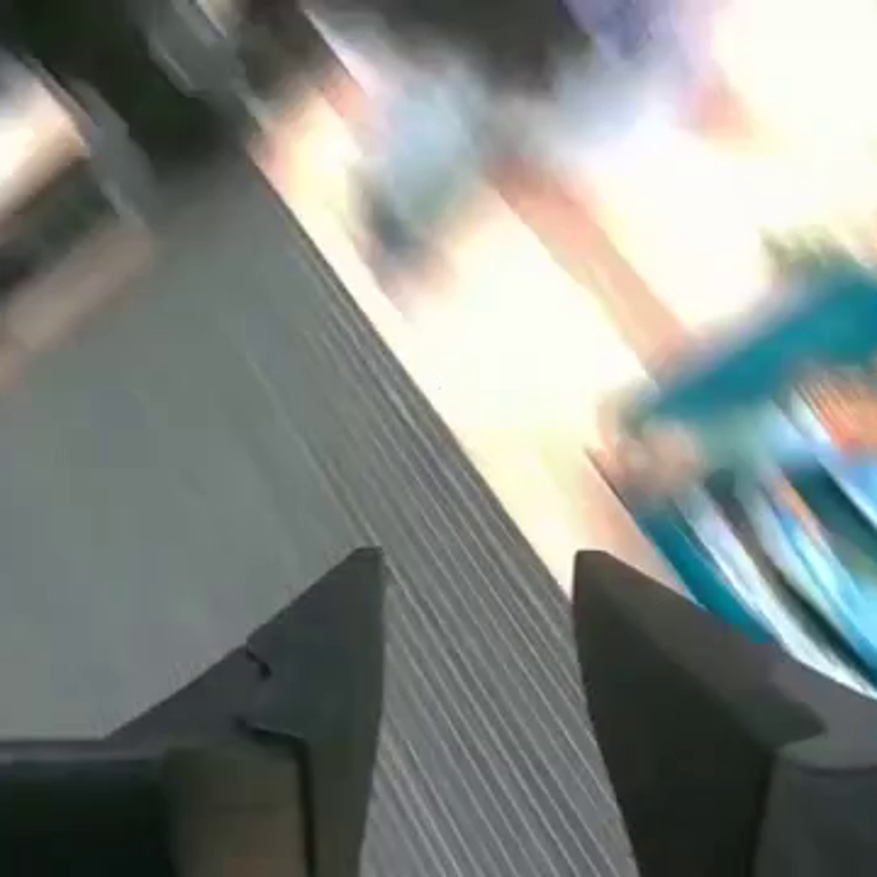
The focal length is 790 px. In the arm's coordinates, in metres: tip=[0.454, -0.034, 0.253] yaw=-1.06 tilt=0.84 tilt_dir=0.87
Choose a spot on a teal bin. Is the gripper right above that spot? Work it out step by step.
Teal bin: at (729, 393)
Spot straight below the gripper: (656, 719)
Error right in the image ≈ 0.046 m
Error up in the image ≈ 0.115 m
Image right, in the arm's axes = (cos(yaw), sin(yaw)) = (cos(-1.06), sin(-1.06)) = (0.489, -0.872)
Image up, in the arm's axes = (-sin(yaw), cos(yaw)) = (0.872, 0.489)
Move = error right × image right + error up × image up = 0.046 × (0.489, -0.872) + 0.115 × (0.872, 0.489) = (0.123, 0.016) m
Goal = tip + move = (0.454, -0.034) + (0.123, 0.016) = (0.577, -0.018) m
Distance to move = √(0.123² + 0.016²) = 0.124 m
Lined up (within 0.02 m)? 0.124 ≥ 0.02, so no
